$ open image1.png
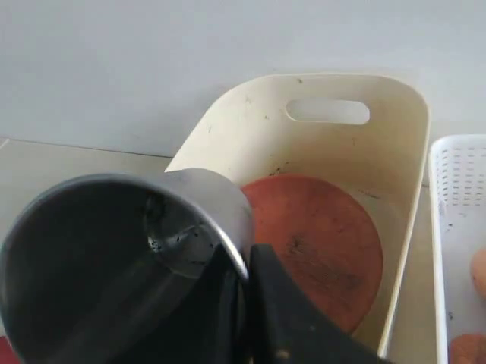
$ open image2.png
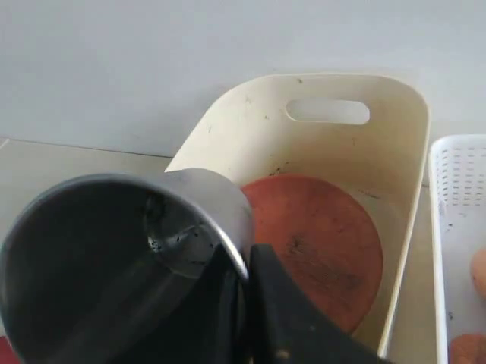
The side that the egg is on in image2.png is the right.
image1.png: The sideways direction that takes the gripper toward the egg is right.
